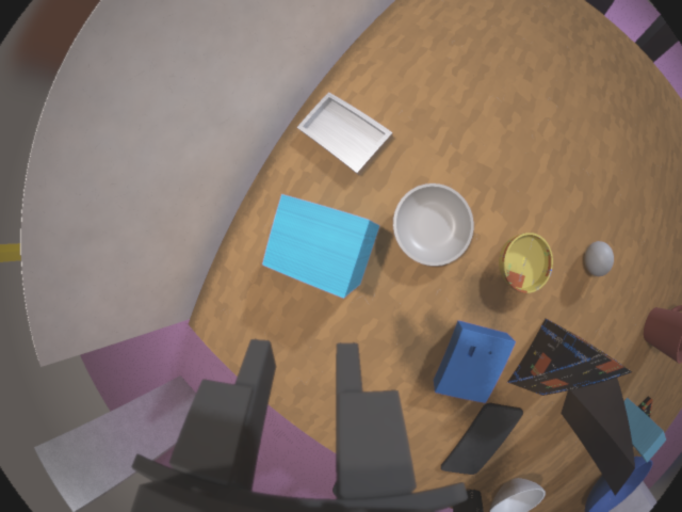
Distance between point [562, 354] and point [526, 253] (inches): 5 inches
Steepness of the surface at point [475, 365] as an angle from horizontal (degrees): 0 degrees
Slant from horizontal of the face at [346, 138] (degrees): 0 degrees
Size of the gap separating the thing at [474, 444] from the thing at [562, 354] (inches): 1 inch
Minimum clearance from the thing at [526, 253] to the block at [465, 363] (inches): 2 inches
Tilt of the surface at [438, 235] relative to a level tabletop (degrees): 0 degrees
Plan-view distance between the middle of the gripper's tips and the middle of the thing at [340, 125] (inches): 7 inches
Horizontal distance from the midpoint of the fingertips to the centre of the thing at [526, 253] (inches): 7 inches
